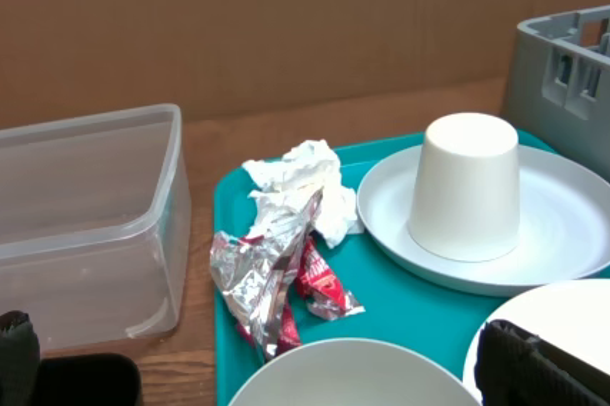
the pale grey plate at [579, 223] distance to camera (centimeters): 33.8
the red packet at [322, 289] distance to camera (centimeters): 30.2
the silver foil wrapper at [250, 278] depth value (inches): 11.3
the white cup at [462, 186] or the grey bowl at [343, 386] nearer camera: grey bowl
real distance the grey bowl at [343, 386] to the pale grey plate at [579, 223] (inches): 9.2
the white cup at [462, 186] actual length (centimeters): 10.2
